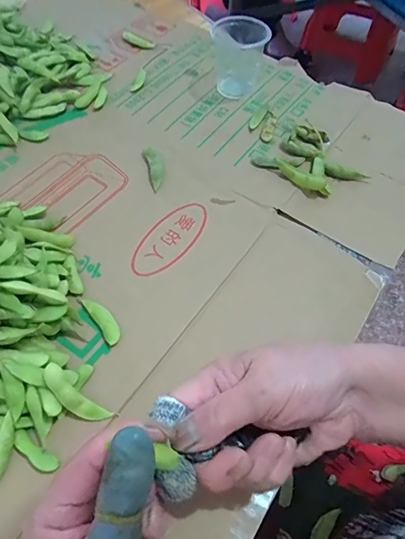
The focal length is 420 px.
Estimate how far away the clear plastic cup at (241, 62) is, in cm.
48.5
